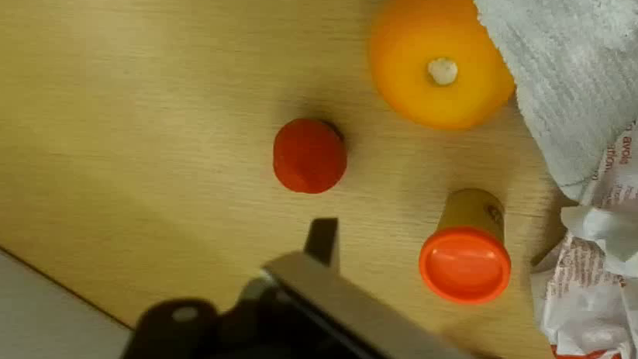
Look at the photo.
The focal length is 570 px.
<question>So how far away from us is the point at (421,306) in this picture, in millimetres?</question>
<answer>417mm</answer>
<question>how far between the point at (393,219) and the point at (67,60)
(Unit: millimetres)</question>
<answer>243mm</answer>
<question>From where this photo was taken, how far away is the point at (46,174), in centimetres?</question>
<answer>47.1cm</answer>
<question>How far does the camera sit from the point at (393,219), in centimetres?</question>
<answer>38.0cm</answer>
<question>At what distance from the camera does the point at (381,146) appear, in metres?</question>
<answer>0.353m</answer>
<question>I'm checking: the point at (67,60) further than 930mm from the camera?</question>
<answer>no</answer>
